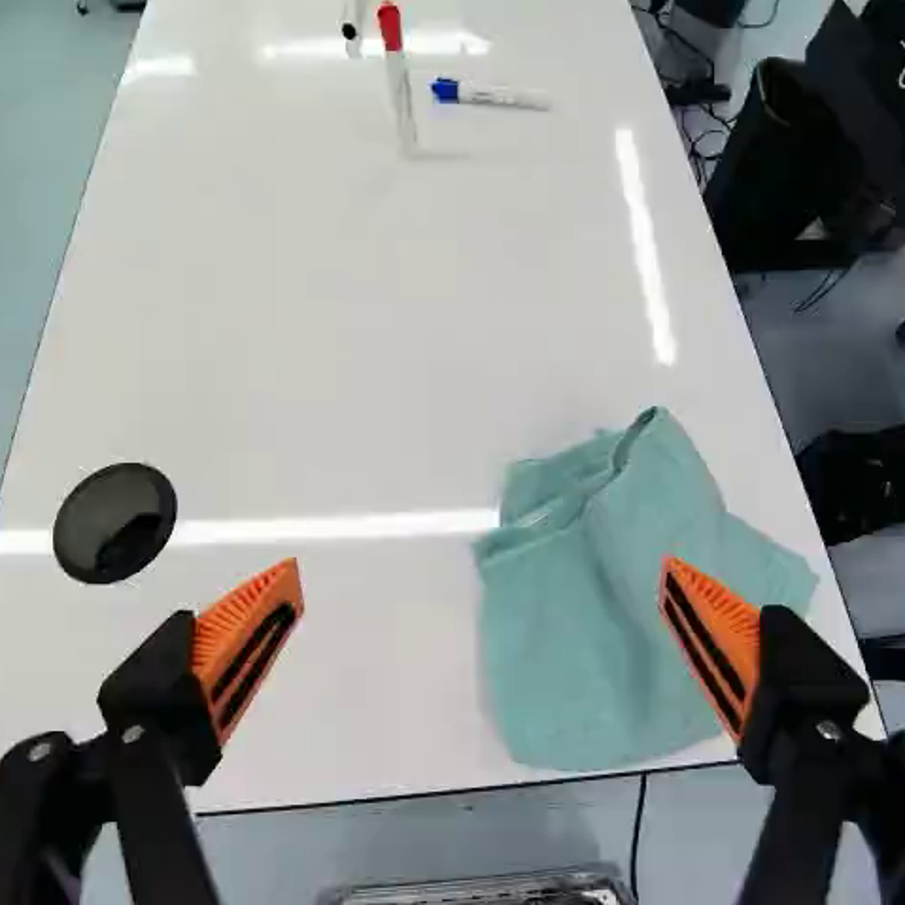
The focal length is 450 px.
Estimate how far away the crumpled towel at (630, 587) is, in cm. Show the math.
True size ~ 18.6 cm
Opposite edges: (572, 446), (694, 743)
Size in the image = sqrt((694 - 572)**2 + (743 - 446)**2) = 321 px
Depth = focal length * true size / size in the image = 450 * 18.6 / 321 = 26.1 cm
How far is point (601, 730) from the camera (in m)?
0.26
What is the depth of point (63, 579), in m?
0.31
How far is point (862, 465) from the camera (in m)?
0.90
